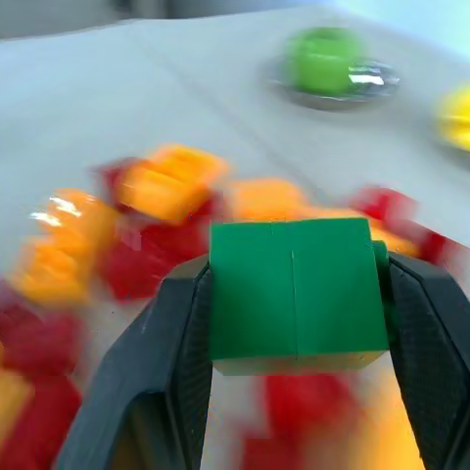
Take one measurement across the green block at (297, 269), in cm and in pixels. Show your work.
True span: about 3.2 cm
Endpoints: (297, 220), (299, 359)
Span in the image = sqrt((299 - 297)^2 + (359 - 220)^2) = 139 px
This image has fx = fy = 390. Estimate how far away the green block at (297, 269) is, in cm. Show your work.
Distance from the camera = focal length * true span / span in the image = 390 * 3.2 / 139 = 9.0 cm
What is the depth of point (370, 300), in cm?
8.5
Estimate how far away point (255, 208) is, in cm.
24.6
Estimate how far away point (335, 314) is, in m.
0.08
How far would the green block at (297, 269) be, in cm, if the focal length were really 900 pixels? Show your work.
Distance from the camera = focal length * true span / span in the image = 900 * 3.2 / 139 = 20.7 cm
